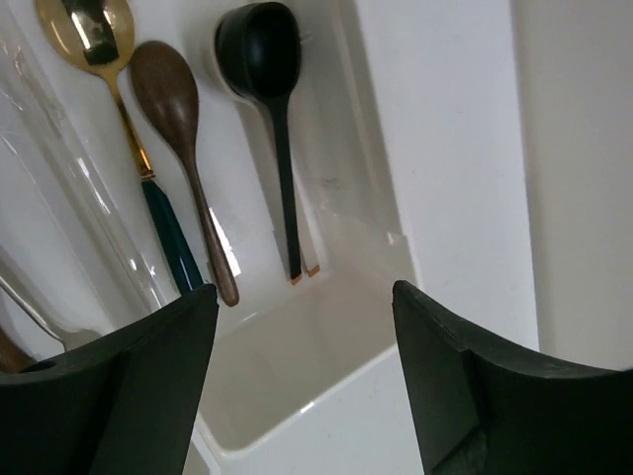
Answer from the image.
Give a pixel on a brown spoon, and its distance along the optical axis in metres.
[164, 88], 0.200m
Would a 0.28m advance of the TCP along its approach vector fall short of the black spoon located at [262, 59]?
No
